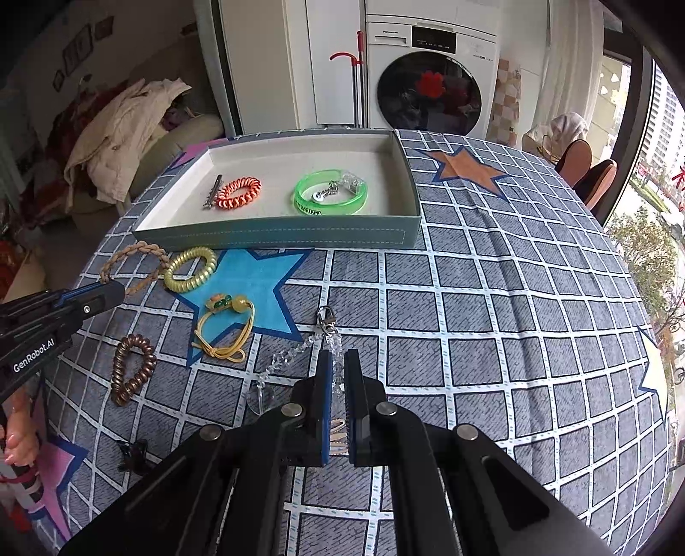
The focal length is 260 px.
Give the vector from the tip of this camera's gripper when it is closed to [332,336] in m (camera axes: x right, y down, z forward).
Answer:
(-0.003, -0.007, 0.047)

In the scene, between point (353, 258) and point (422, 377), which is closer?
point (422, 377)

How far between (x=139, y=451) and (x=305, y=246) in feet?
0.700

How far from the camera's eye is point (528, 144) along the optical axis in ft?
2.270

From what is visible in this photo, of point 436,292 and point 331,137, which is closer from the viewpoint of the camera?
point 436,292

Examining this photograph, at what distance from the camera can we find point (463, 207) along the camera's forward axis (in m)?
0.257

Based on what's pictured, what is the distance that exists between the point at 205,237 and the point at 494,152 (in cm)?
46.8

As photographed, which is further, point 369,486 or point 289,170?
point 289,170

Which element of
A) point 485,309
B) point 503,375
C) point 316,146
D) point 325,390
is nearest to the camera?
point 325,390

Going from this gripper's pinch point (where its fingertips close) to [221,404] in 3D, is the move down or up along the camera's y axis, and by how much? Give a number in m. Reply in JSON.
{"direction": "down", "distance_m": 0.036}

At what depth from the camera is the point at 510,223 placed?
0.795 feet

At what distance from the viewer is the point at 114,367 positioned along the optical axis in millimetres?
151

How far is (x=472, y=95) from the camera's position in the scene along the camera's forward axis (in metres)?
0.837

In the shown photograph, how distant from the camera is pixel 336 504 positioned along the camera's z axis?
0.363 ft

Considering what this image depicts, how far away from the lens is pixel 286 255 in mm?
225

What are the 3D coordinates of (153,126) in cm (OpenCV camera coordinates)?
(-75.7, -69.2, 73.7)

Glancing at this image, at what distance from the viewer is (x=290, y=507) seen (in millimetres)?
110

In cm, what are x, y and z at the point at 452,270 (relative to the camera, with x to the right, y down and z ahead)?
(9.7, -1.8, 20.4)

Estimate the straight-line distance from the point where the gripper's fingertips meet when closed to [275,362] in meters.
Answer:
0.057

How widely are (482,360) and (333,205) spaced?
182mm

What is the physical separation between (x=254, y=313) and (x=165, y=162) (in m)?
0.926

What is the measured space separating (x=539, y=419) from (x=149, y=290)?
346 millimetres

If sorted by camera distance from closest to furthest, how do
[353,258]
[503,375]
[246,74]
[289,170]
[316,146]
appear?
[503,375] → [353,258] → [289,170] → [316,146] → [246,74]

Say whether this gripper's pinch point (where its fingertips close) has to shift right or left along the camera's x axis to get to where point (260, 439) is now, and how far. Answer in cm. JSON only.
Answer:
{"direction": "left", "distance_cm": 2.1}

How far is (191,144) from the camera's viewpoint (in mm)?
770

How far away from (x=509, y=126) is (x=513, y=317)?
136.6 centimetres

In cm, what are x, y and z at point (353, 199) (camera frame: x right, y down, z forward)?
(1.7, -8.8, 24.0)
